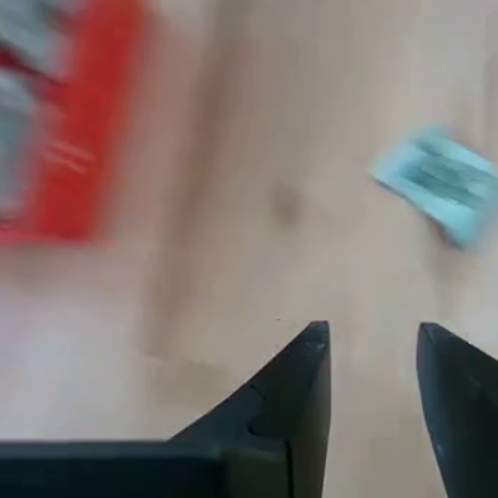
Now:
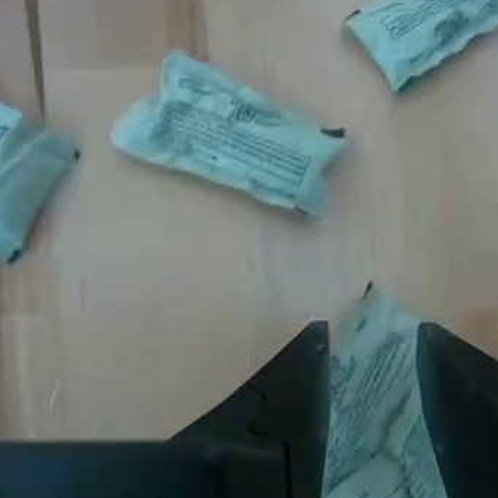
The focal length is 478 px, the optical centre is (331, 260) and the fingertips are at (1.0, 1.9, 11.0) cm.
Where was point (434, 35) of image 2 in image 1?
out of view
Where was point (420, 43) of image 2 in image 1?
out of view
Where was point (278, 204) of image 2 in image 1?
out of view
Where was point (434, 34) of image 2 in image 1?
out of view
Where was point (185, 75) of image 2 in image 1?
out of view
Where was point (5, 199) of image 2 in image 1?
[476, 212]
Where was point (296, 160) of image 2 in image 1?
out of view
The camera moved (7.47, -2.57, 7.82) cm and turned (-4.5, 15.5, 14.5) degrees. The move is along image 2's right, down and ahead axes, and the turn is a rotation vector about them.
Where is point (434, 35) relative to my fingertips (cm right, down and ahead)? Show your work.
Match in image 1: out of view, so can't triangulate
Depth ≈ 14.1 cm
Right of the camera = (x - centre x) · depth / focal length = (434 - 331) · 14.1 / 478 = 3.0 cm
Down from the camera = (y - centre y) · depth / focal length = (35 - 260) · 14.1 / 478 = -6.6 cm
Offset = (right, down, depth) - fingertips = (3.0, -6.6, 14.1) - (1.0, 1.9, 11.0) = (2.0, -8.5, 3.1) cm
Is that point where the fingertips would close? no
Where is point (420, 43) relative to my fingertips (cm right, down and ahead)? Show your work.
Match in image 1: out of view, so can't triangulate
Depth ≈ 14.0 cm
Right of the camera = (x - centre x) · depth / focal length = (420 - 331) · 14.0 / 478 = 2.6 cm
Down from the camera = (y - centre y) · depth / focal length = (43 - 260) · 14.0 / 478 = -6.4 cm
Offset = (right, down, depth) - fingertips = (2.6, -6.4, 14.0) - (1.0, 1.9, 11.0) = (1.6, -8.3, 3.0) cm
Is that point where the fingertips would close? no
